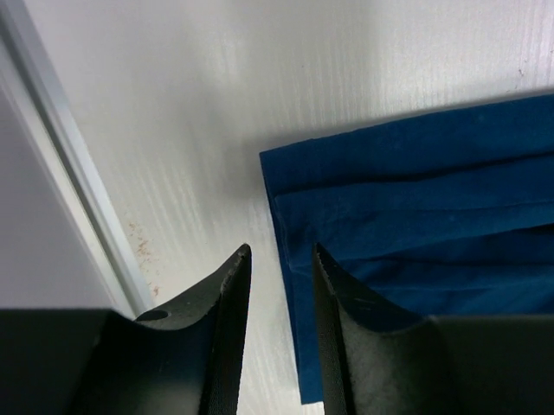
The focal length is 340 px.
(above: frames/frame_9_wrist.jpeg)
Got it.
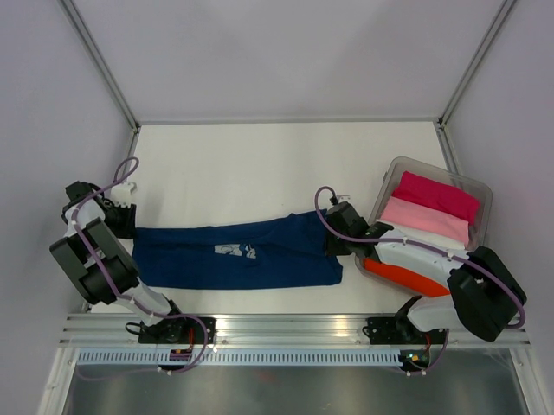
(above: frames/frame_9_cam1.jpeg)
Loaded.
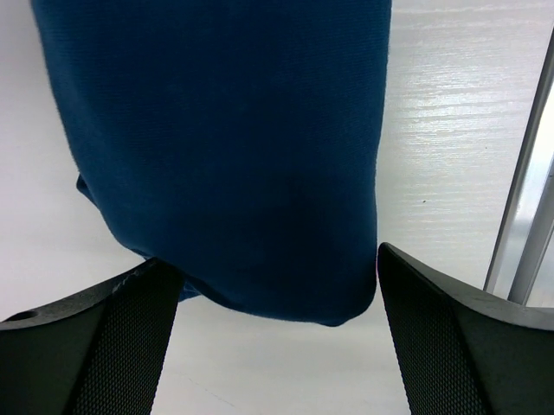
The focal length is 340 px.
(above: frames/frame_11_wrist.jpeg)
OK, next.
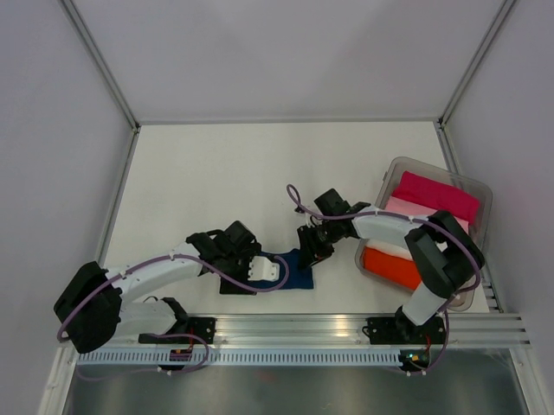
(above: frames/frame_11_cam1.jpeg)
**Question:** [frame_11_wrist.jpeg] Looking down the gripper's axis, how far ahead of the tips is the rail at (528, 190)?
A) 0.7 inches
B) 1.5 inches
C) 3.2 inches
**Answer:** A

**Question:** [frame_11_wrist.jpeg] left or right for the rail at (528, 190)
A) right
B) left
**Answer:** A

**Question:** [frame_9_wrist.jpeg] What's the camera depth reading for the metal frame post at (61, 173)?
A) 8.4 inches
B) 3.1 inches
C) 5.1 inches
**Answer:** A

